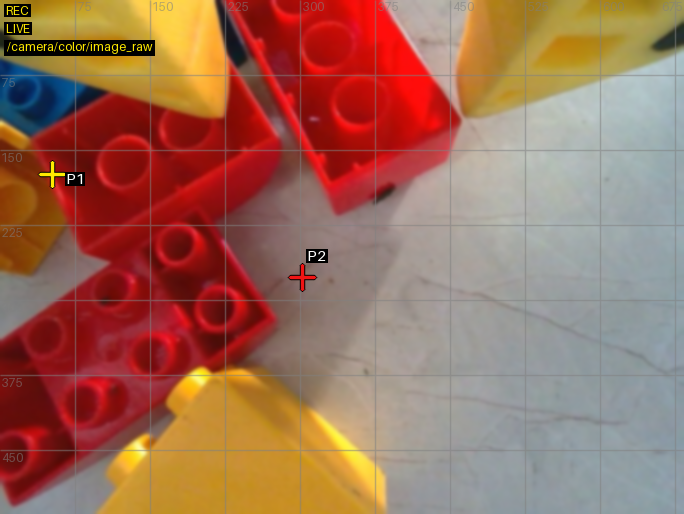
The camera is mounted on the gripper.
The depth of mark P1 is 92 mm.
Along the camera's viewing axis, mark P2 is 108 mm out.
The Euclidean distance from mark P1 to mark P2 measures 60 mm.
